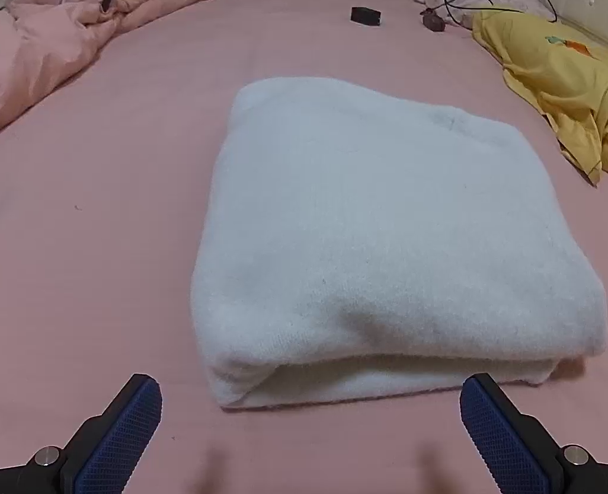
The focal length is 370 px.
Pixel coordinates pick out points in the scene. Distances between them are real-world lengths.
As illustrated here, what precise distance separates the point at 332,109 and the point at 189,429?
0.763ft

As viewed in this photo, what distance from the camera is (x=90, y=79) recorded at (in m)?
0.520

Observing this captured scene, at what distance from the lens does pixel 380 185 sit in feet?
0.636

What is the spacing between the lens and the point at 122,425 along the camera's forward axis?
7.8 centimetres

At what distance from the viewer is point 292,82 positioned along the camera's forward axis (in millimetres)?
301

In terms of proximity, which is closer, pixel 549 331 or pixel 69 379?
pixel 549 331

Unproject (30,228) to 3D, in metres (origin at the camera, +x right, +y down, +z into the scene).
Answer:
(-0.258, -0.022, 0.274)

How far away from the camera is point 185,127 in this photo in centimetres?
37.5

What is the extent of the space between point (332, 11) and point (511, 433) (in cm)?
97.0

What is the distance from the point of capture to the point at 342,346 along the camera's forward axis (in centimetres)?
15.0

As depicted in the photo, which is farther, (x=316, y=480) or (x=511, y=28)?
(x=511, y=28)

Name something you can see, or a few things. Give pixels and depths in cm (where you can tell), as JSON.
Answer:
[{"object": "white fluffy garment", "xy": [387, 239], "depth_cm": 16.3}, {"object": "crumpled pink duvet", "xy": [44, 48], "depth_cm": 45.3}, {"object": "pink bed sheet", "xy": [13, 286], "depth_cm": 23.1}, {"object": "yellow pillow", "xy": [607, 107]}]

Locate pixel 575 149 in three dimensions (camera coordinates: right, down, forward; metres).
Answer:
(0.340, -0.131, 0.356)

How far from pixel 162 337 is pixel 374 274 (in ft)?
0.453

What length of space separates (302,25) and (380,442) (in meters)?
0.766

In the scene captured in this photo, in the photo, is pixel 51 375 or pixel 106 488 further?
pixel 51 375

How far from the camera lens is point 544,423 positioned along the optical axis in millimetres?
166

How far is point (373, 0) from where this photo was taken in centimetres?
95.6
